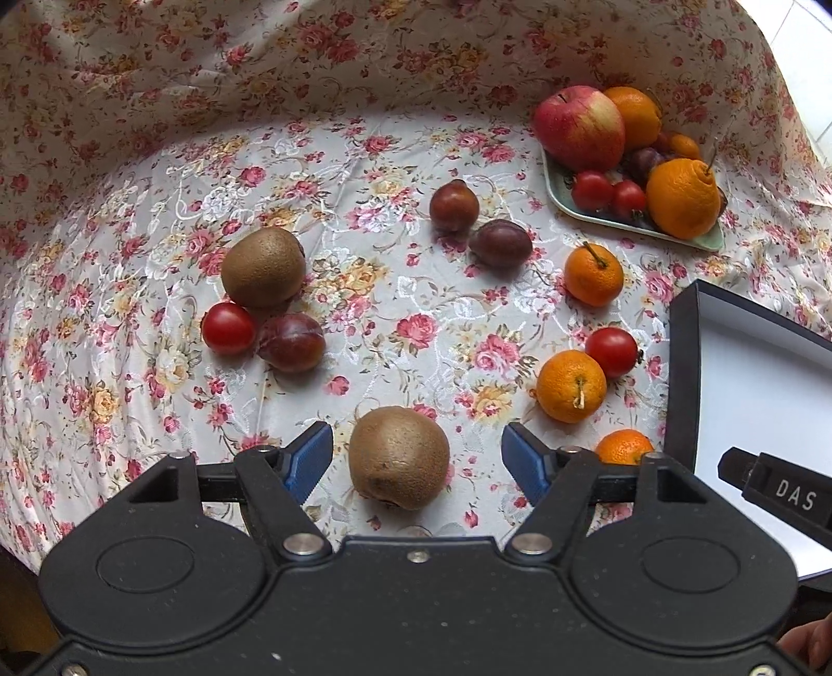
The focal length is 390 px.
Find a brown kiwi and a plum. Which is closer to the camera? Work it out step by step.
Brown kiwi: pixel (398, 457), depth ≈ 17.9 cm
Plum: pixel (292, 342), depth ≈ 21.4 cm
Comparison: 17.9 < 21.4
Answer: brown kiwi
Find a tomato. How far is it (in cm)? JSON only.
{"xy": [227, 328], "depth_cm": 22.1}
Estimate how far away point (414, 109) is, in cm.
32.7
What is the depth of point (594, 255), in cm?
23.2
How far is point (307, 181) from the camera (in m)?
0.291
